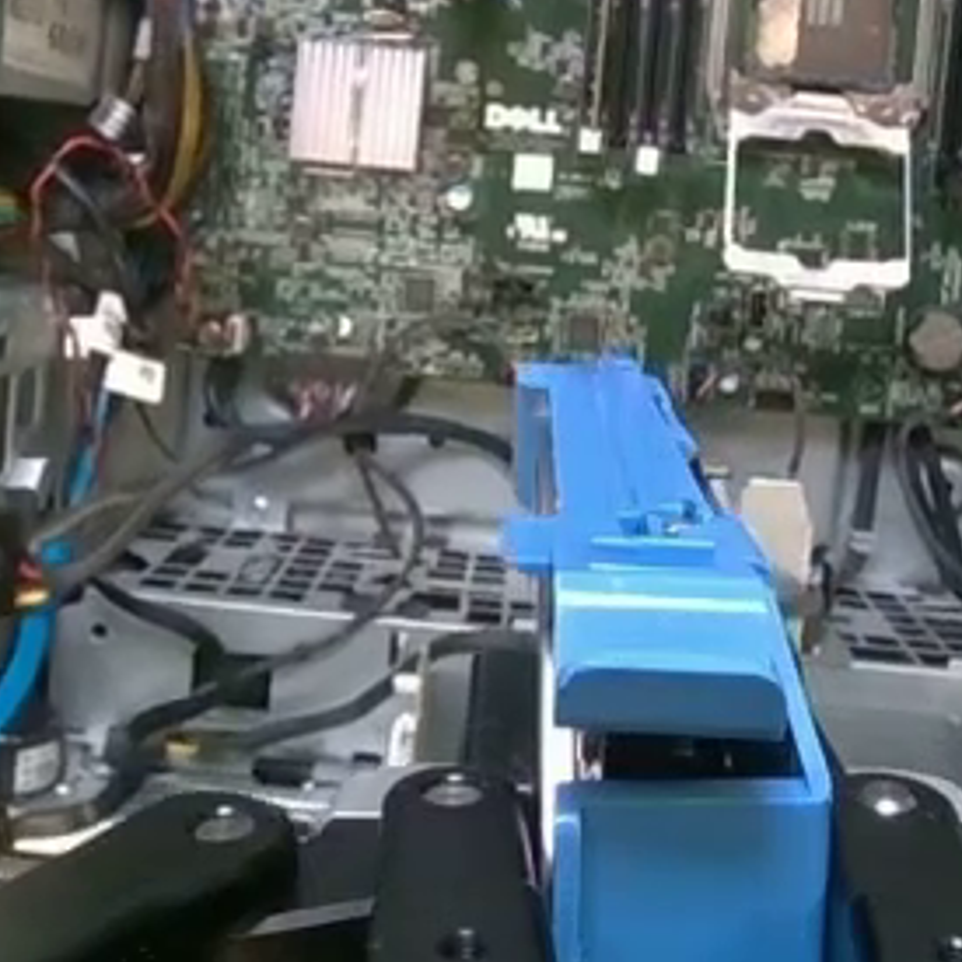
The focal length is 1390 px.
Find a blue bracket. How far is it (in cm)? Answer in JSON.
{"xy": [683, 883], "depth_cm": 10.8}
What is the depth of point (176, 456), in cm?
50.5
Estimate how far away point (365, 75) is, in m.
0.480
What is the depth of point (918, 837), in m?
0.107
